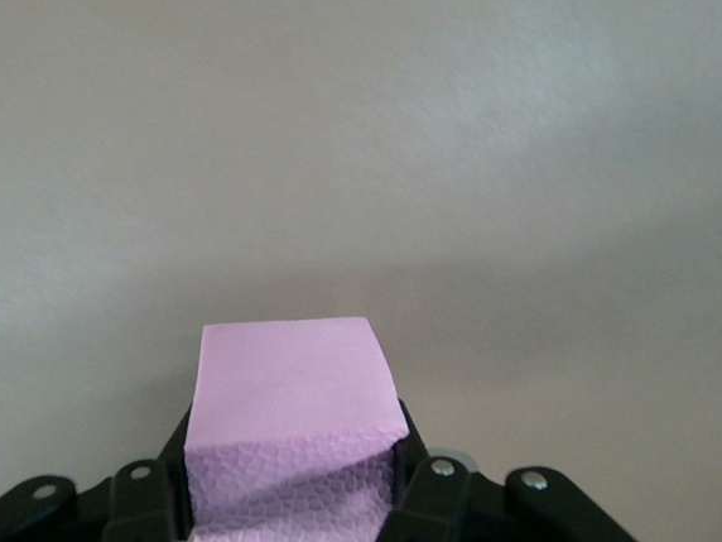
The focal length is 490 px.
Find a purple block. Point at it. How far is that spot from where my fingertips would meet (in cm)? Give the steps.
Where the fingertips would meet: pixel (300, 418), depth ≈ 16.4 cm
Purple block: pixel (297, 421), depth ≈ 12.1 cm
Ahead = object depth - fingertip depth = 12.1 - 16.4 = -4.3 cm
Right of the fingertips ≈ 0.2 cm
Down from the fingertips ≈ -1.5 cm
Straight-line distance = √(ahead² + right² + down²) = √((-4.3)² + 0.2² + (-1.5)²) = 4.6 cm
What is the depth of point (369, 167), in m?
0.272
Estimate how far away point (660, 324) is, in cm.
27.6
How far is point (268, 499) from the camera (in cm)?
11.7
